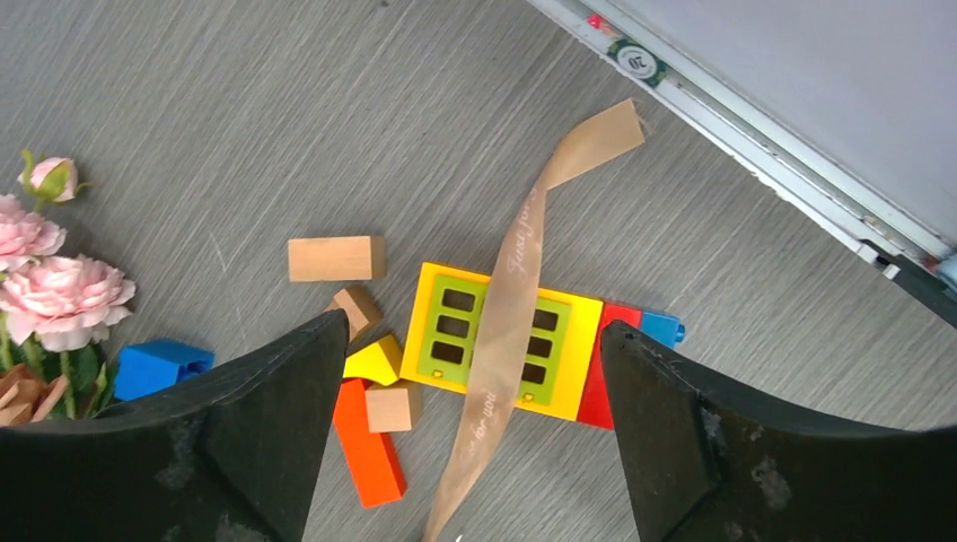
closer_to_gripper the tan ribbon at (606, 136) or the pink bloom at (64, 296) = The tan ribbon
the blue block at (160, 361) horizontal side vs hand = Left
tool tip to the blue block at (160, 361) along axis = 5.9 centimetres
forward distance from the fingertips along the gripper's pointing direction to the tan block at (327, 259) = 9.9 centimetres
lateral correction for the tan block at (327, 259) = Left
